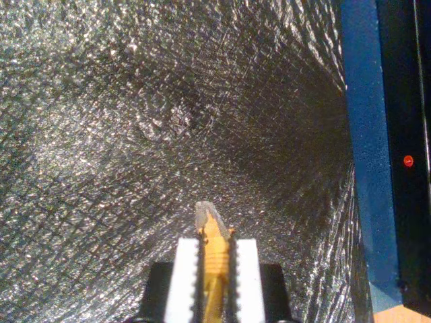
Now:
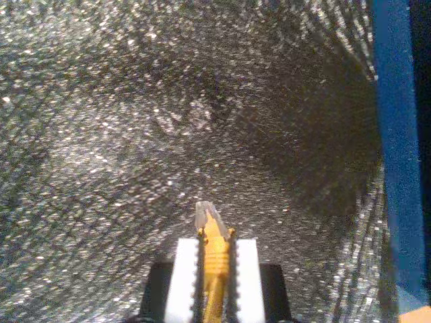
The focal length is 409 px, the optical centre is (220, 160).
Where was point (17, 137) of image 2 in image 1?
[5, 141]
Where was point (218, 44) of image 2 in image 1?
[196, 54]
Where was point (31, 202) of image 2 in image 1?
[18, 203]
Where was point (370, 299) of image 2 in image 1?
[343, 297]
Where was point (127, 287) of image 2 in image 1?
[112, 285]
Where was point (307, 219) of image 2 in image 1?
[282, 219]
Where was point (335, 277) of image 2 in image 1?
[310, 275]
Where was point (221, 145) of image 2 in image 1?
[200, 149]
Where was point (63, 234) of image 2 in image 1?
[50, 234]
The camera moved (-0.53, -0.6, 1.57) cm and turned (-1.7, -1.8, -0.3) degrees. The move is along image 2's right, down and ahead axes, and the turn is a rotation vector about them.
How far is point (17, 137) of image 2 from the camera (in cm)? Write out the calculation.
In image 1: (5, 141)
Lens distortion: small
Without the rotation = (5, 141) rotated by (1.7, 1.8, 0.3) degrees = (21, 128)
Parallax in y = 128 - 137 = -9 px, too small to triangulate
Estimated depth ≈ 22.4 cm
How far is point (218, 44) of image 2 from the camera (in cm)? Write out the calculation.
In image 1: (196, 54)
Lens distortion: small
Without the rotation = (196, 54) rotated by (1.7, 1.8, 0.3) degrees = (209, 41)
Parallax in x = 209 - 218 = -9 px, too small to triangulate
Estimated depth ≈ 26.3 cm
